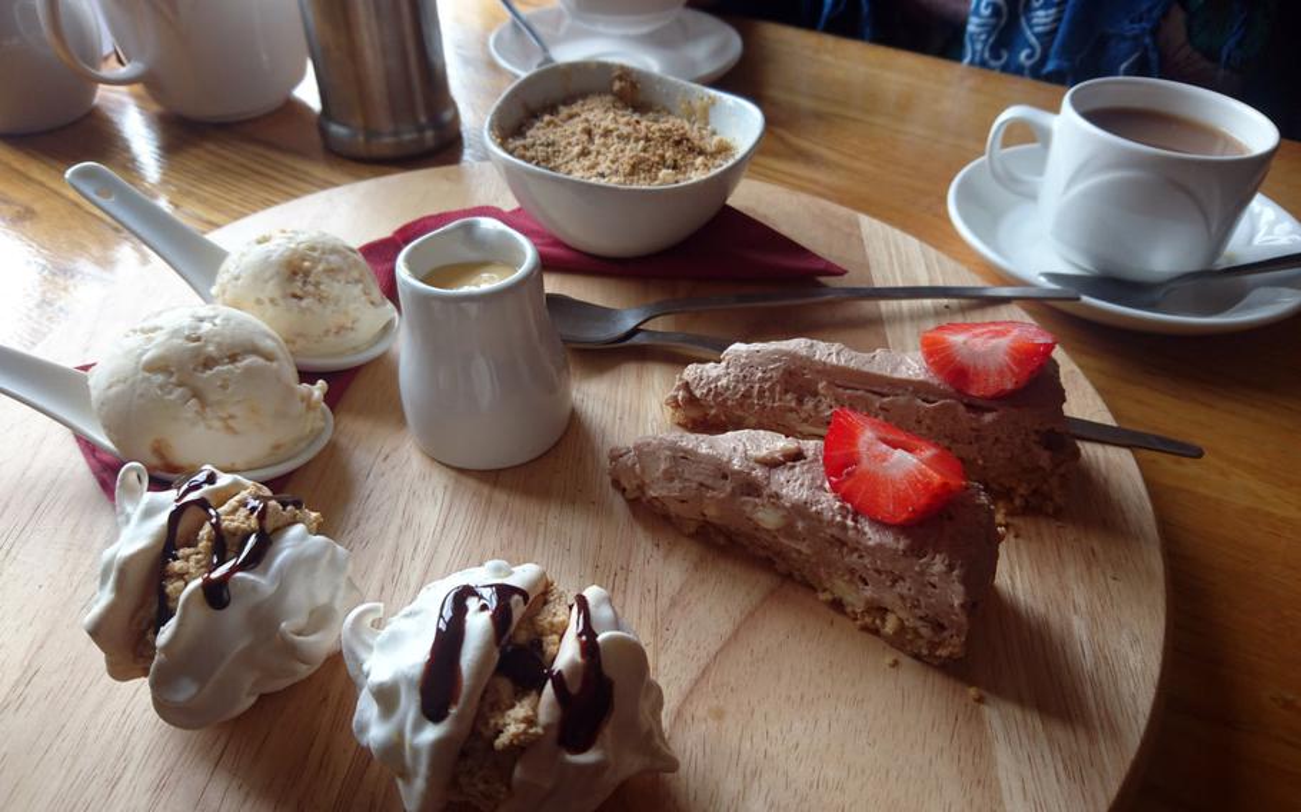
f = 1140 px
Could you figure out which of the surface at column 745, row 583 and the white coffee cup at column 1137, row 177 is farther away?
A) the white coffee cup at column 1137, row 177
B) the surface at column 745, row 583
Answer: A)
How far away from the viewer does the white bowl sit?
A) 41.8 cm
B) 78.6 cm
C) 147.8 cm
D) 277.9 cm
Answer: A)
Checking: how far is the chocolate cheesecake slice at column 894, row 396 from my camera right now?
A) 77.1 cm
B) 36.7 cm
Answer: B)
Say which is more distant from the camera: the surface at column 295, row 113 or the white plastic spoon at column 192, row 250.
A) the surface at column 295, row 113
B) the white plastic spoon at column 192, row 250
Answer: A)
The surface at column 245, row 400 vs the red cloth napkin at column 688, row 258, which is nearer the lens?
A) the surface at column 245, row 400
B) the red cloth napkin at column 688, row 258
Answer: A)
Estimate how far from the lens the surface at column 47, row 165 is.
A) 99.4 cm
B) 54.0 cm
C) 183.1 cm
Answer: B)
